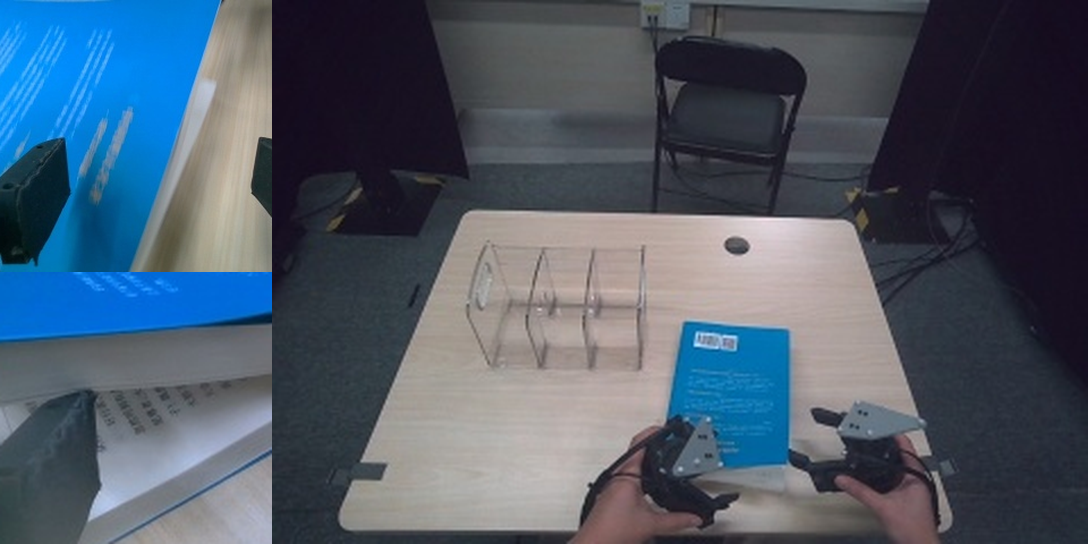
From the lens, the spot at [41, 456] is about 7.6 centimeters away.
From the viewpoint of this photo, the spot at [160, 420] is 14.8 centimeters away.
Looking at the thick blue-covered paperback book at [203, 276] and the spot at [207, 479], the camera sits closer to the thick blue-covered paperback book at [203, 276].
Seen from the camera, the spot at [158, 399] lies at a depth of 14.8 centimeters.
